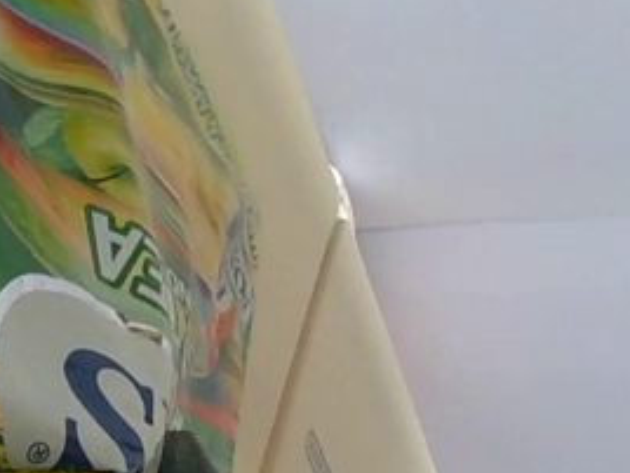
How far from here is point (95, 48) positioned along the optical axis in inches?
5.55

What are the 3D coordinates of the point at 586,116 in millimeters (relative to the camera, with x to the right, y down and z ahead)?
(186, -81, 702)

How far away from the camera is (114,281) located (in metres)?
0.123

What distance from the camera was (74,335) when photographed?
0.366 feet

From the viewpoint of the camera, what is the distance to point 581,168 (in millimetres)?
767

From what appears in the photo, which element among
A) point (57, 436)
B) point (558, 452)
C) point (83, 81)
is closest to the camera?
point (57, 436)

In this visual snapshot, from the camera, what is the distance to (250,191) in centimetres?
27.5

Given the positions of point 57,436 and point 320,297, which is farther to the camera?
point 320,297

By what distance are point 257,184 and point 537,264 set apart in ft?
1.968

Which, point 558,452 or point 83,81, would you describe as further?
point 558,452

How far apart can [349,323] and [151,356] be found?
0.242m

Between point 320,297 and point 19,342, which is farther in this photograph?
point 320,297

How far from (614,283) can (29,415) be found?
2.509ft

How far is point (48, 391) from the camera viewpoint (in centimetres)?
10.3

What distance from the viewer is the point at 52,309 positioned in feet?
0.361

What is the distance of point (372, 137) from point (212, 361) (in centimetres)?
60.6

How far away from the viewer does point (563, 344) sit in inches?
31.71

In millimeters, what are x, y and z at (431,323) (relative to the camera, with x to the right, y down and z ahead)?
(101, 79, 849)

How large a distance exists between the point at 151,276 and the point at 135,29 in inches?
2.36

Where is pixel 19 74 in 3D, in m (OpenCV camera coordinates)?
(-0.040, -0.022, 0.124)

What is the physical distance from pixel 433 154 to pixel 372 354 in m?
0.406

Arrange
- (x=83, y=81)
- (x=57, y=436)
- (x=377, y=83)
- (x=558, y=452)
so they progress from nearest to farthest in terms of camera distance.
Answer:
(x=57, y=436) → (x=83, y=81) → (x=377, y=83) → (x=558, y=452)

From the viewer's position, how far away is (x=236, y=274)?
0.194 meters
